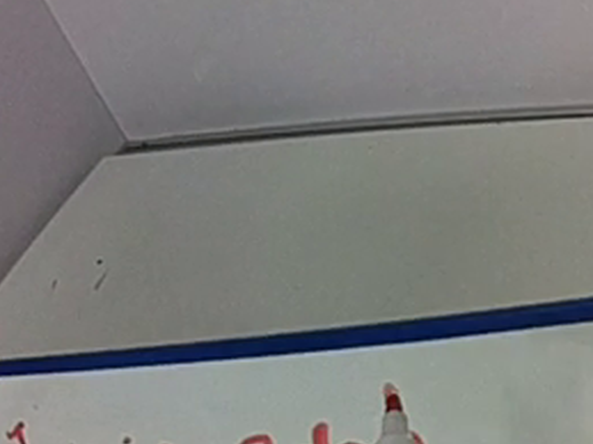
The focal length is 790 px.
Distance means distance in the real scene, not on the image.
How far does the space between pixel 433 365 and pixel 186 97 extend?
692 mm

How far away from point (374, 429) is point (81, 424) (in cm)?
11.1

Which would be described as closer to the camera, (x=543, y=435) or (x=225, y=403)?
(x=543, y=435)

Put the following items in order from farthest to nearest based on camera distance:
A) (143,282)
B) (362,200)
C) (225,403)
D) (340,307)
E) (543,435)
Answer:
(143,282)
(362,200)
(340,307)
(225,403)
(543,435)

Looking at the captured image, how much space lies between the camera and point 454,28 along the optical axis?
0.637 metres

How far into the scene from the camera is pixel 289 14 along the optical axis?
70.9 cm

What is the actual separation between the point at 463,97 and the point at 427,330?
0.511 metres

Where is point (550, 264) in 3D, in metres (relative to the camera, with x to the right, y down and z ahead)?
(0.160, 0.026, 0.481)

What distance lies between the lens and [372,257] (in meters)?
0.563

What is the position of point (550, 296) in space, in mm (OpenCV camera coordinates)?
(153, 45, 459)

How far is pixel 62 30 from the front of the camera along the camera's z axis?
0.874 m

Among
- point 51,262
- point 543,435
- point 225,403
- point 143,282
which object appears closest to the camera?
point 543,435

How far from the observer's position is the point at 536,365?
0.194 metres

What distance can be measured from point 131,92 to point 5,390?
0.651 meters

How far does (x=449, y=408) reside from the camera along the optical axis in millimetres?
206

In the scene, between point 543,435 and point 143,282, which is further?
point 143,282

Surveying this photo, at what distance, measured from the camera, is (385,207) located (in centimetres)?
60.2

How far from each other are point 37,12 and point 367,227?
49.5 cm

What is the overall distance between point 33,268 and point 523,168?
0.488 meters

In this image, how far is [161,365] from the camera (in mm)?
246

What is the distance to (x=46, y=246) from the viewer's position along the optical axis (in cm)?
79.6

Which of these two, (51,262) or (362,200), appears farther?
(51,262)

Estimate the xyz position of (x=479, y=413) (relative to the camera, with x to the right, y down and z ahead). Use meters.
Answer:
(0.049, 0.051, 0.203)
